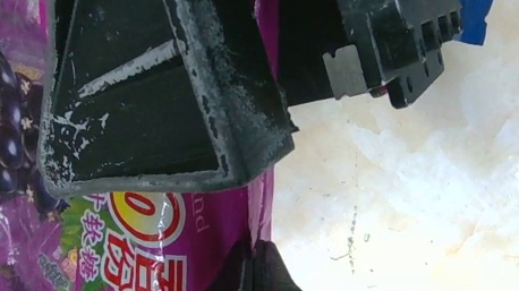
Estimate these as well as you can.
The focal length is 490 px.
Seen from the camera, the magenta candy bag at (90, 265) lies at a depth of 0.157 m.
To be in line with the magenta candy bag, the fingertips should slide 0.053 m to the left.
